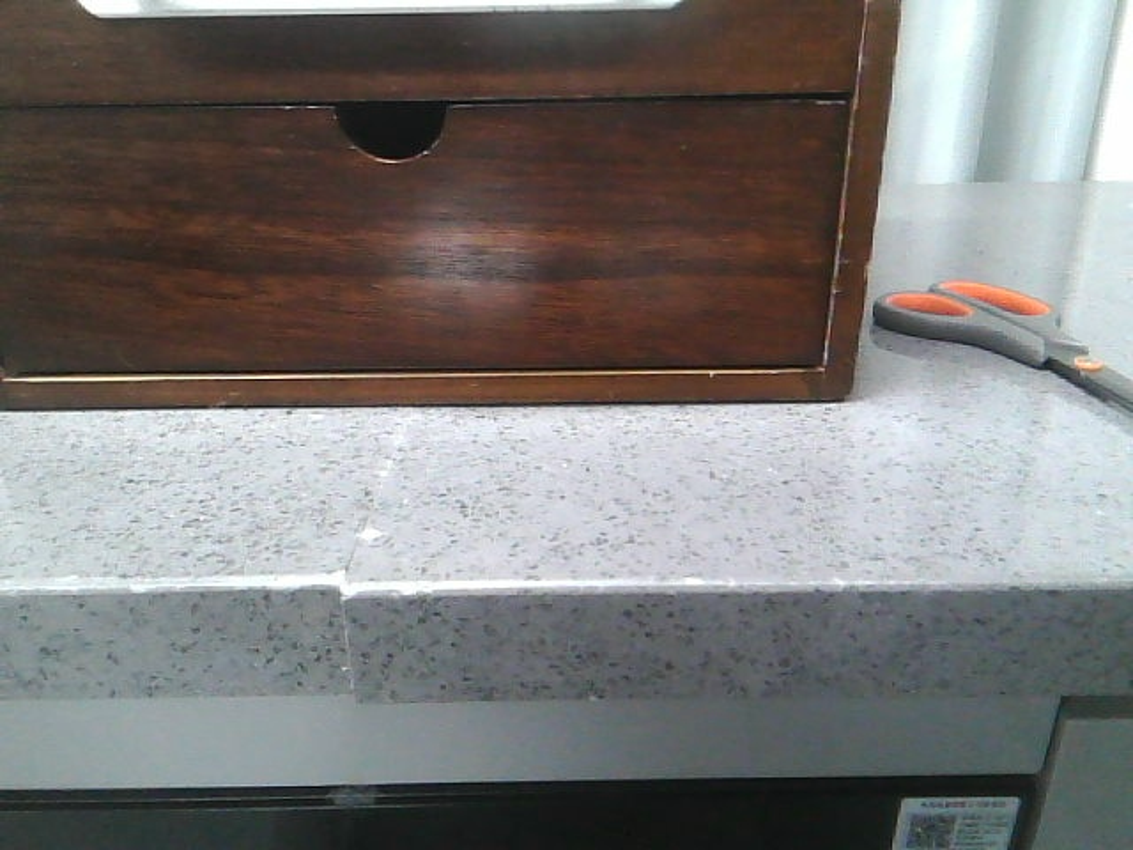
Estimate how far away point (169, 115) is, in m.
0.308
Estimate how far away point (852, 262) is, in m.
0.325
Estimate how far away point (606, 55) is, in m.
0.300
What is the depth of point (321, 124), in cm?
30.9
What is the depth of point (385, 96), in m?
0.305
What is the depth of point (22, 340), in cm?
33.8
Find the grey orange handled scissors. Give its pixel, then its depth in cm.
(944, 310), 43.4 cm
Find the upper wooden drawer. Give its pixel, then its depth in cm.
(52, 52), 30.0 cm
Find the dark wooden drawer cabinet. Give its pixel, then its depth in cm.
(682, 206), 31.8 cm
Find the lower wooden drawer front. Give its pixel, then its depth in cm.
(138, 239), 32.5 cm
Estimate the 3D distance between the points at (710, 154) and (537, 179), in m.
0.063
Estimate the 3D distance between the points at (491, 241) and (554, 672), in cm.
16.1
